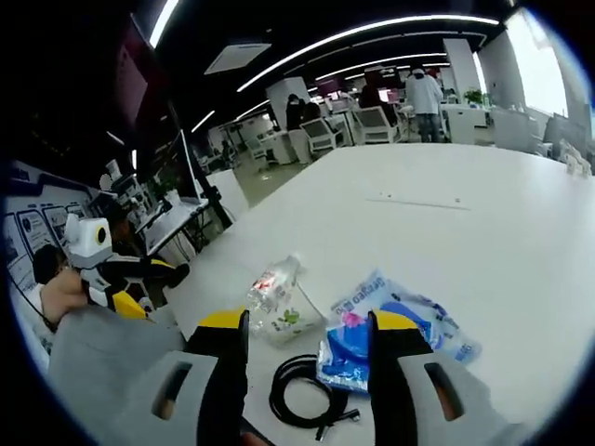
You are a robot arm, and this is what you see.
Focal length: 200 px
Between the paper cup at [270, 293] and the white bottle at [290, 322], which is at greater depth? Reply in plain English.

For the paper cup at [270, 293] versus the white bottle at [290, 322], the deeper object is the paper cup.

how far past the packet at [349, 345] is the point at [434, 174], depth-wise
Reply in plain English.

How much farther the point at [434, 174] is than the packet at [349, 345] from the camera: 34.3 cm.

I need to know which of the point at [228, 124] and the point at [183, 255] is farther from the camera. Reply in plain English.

Of the pair the point at [228, 124] and the point at [183, 255], the one farther out is the point at [228, 124].

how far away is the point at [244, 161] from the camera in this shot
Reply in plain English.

The point at [244, 161] has a depth from the camera of 520.6 cm.

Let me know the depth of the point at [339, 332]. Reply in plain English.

The distance from the camera to the point at [339, 332] is 21.2 cm.

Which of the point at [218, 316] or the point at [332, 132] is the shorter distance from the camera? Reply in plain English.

Measured from the camera, the closer of the point at [218, 316] and the point at [332, 132] is the point at [218, 316].

